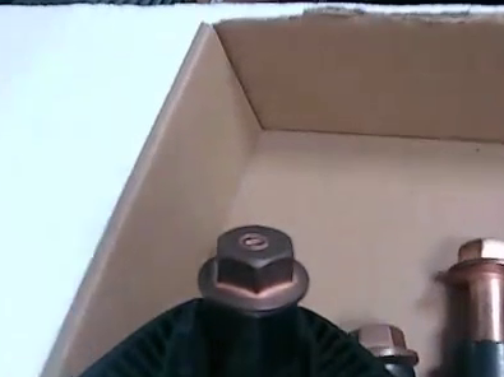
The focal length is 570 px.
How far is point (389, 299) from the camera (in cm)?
17.0
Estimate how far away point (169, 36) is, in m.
0.268
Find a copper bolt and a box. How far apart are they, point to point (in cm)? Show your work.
Copper bolt: at (488, 268), depth ~ 15.1 cm
Box: at (391, 138), depth ~ 19.9 cm
Offset in the image plane ~ 4.5 cm
Depth offset = 19.9 - 15.1 = 4.8 cm
Distance = sqrt(offset in the image plane**2 + depth offset**2) = sqrt(4.5**2 + 4.8**2) = 6.6 cm
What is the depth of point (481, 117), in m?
0.177
